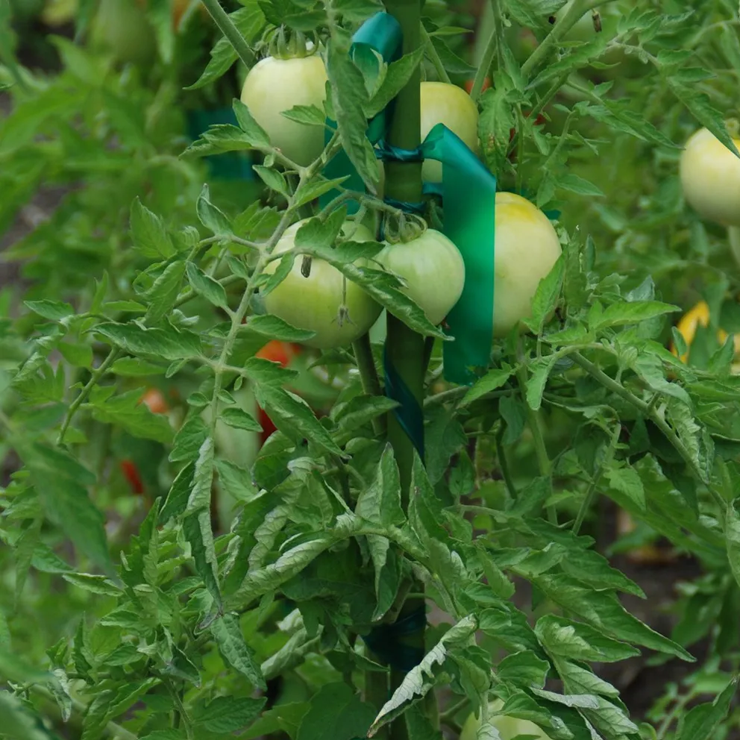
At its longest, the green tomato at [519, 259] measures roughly 0.065 m.
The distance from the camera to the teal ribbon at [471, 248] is 1.184 m.
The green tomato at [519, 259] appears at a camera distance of 1.192 m.
